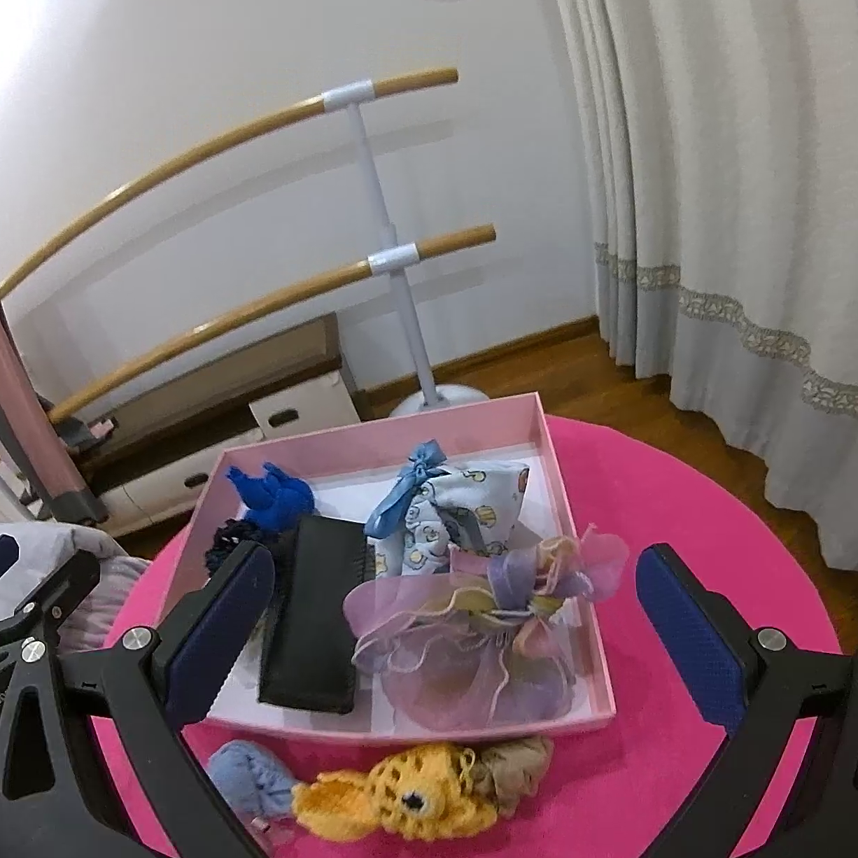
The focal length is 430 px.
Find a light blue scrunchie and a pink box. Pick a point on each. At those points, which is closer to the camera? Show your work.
Light blue scrunchie: at (423, 463), depth ≈ 26.6 cm
Pink box: at (350, 467), depth ≈ 36.4 cm
Depths: 26.6 < 36.4
Closer to the camera: light blue scrunchie
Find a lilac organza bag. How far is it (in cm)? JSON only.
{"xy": [462, 650], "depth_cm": 19.4}
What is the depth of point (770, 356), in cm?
85.5
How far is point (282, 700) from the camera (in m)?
0.188
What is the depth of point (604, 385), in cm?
151.4
